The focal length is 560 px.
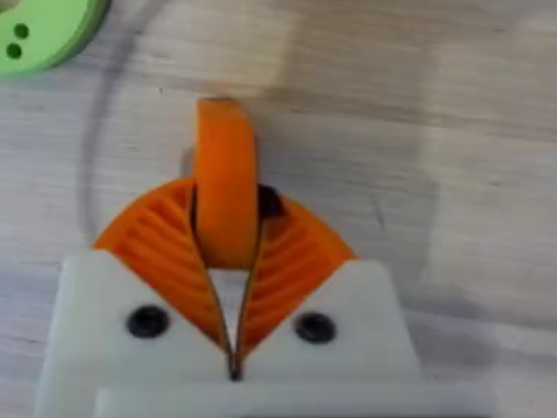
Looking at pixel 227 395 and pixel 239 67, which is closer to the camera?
pixel 227 395

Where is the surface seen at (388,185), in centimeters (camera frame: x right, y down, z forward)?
(4.8, -1.1, 25.8)

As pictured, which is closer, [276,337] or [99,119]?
[276,337]

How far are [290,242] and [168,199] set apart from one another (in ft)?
0.136

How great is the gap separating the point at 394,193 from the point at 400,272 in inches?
1.53

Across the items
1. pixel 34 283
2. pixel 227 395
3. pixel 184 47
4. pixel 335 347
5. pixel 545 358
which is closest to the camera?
pixel 227 395

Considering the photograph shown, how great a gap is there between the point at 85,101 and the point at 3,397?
0.164 meters

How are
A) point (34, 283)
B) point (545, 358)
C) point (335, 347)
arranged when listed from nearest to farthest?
point (335, 347) < point (34, 283) < point (545, 358)

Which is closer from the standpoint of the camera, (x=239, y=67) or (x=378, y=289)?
(x=378, y=289)

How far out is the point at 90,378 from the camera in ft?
0.413

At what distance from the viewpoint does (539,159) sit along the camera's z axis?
0.844ft

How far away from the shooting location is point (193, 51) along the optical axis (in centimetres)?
23.5

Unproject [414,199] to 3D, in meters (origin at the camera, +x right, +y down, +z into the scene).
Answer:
(0.060, -0.004, 0.261)

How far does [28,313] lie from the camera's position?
0.272 m

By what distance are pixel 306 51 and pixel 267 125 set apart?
35mm

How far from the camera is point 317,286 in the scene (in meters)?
0.160

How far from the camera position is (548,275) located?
0.276 m

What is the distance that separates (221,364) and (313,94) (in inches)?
5.64

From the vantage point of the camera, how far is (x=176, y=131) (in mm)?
246

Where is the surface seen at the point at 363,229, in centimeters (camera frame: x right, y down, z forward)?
(3.8, 0.9, 26.5)

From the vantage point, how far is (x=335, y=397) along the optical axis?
0.119m

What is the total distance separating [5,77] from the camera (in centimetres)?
23.4
